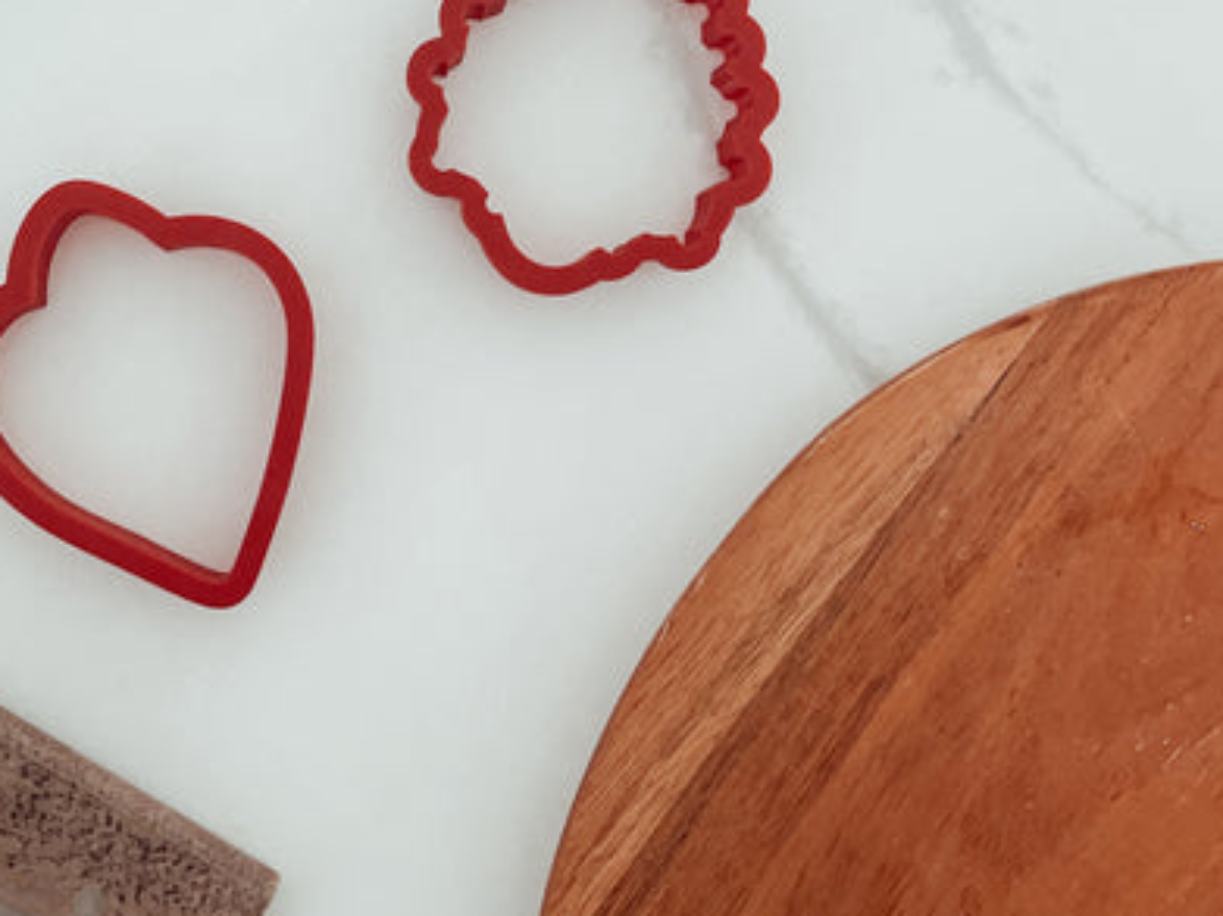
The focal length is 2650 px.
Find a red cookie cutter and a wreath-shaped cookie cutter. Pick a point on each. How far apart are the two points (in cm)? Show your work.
Red cookie cutter: at (35, 298), depth ≈ 55.5 cm
Wreath-shaped cookie cutter: at (727, 82), depth ≈ 56.7 cm
Difference across the image ≈ 15.3 cm
Depth difference = 56.7 - 55.5 = 1.2 cm
Distance = √(difference across the image² + depth difference²) = √(15.3² + 1.2²) = 15.3 cm
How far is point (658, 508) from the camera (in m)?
0.57
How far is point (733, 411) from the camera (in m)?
0.57
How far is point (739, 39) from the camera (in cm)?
56.2
